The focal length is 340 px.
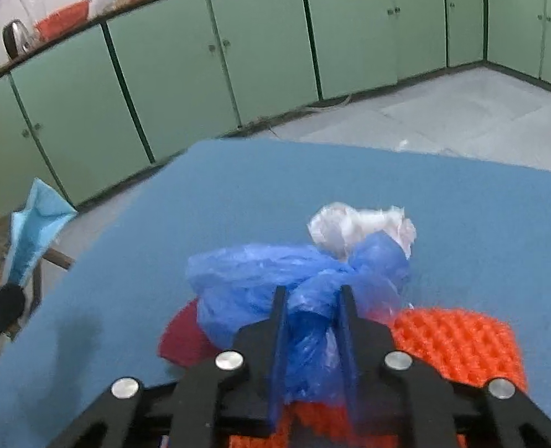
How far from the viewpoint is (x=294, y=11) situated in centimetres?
127.8

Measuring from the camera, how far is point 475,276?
0.20 m

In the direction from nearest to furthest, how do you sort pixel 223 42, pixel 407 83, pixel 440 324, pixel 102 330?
pixel 440 324 → pixel 102 330 → pixel 223 42 → pixel 407 83

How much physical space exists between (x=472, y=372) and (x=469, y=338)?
0.02m

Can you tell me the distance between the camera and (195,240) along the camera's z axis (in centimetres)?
29.0

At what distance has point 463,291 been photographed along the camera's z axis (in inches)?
7.47

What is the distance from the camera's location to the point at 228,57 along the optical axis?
1.31 metres

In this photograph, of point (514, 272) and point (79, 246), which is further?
point (79, 246)

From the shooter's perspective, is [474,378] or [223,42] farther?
[223,42]

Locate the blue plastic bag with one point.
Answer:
[295,278]

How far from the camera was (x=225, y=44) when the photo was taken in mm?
1274

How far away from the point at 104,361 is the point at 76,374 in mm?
29

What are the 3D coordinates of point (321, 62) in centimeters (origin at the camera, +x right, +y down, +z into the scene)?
(20.5, -76.6, 146.9)

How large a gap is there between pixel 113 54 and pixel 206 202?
1.17 m

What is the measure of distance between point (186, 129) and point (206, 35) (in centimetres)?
42.2

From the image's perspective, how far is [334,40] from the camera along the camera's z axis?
1421 millimetres

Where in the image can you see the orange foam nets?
[461, 344]

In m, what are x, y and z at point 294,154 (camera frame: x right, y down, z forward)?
(0.019, -0.076, 0.362)

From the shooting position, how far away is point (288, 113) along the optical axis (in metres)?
1.59
